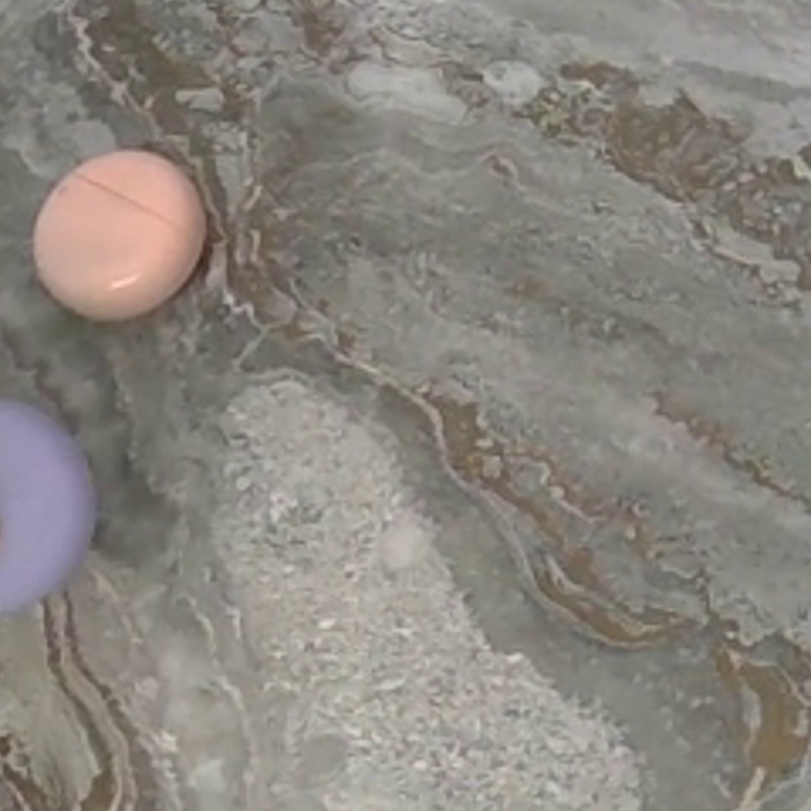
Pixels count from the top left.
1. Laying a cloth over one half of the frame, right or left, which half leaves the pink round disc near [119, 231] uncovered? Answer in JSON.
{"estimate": "right"}
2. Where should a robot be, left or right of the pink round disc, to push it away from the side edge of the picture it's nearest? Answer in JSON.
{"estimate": "left"}
